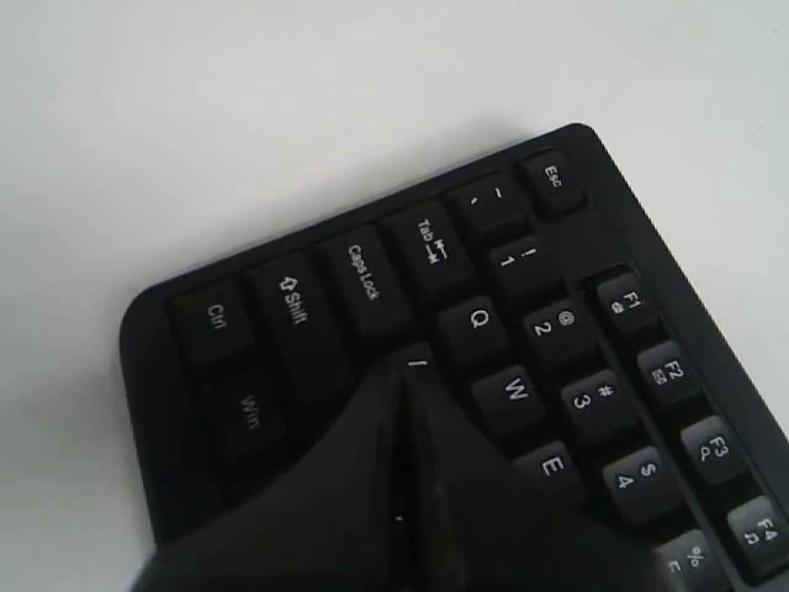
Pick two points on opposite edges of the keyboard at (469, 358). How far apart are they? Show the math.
Actual size ≈ 14.8 cm
Edge pixels: (122, 358), (735, 358)
Size in the image = 735 - 122 = 613 px
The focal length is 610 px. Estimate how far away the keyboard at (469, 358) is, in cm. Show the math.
Depth = focal length * actual size / size in the image = 610 * 14.8 / 613 = 14.7 cm
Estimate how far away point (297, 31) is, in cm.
19.4
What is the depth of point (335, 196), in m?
0.17
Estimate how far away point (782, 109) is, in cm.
18.8
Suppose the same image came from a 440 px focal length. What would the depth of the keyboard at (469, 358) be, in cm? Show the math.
Depth = focal length * actual size / size in the image = 440 * 14.8 / 613 = 10.6 cm
